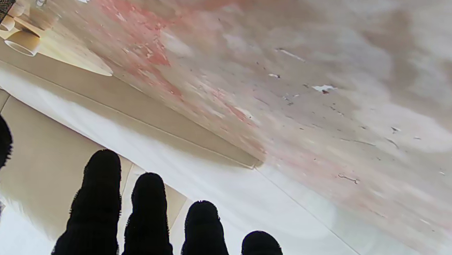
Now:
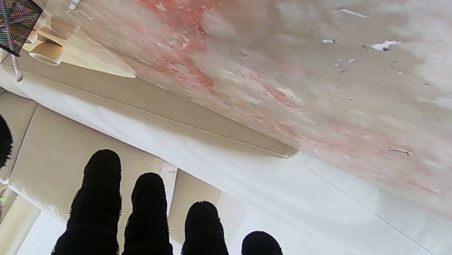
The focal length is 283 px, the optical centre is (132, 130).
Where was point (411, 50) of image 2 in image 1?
[347, 96]
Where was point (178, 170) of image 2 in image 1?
hidden
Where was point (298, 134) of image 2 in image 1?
[261, 149]
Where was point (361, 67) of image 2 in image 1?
[306, 103]
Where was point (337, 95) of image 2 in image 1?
[289, 123]
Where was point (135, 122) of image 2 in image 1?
[107, 122]
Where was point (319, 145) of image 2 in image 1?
[280, 161]
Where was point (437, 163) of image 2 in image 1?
[382, 194]
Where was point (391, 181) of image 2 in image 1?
[344, 200]
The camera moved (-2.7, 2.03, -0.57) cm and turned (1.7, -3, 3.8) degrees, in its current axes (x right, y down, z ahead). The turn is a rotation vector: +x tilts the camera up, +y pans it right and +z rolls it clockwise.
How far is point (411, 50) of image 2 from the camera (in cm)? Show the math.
Match in image 1: (347, 96)
Lens distortion: too large to triangulate
Estimated depth ~ 13.6 cm
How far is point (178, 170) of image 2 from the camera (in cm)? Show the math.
Match in image 1: hidden, so can't triangulate
Estimated depth ~ 56.3 cm
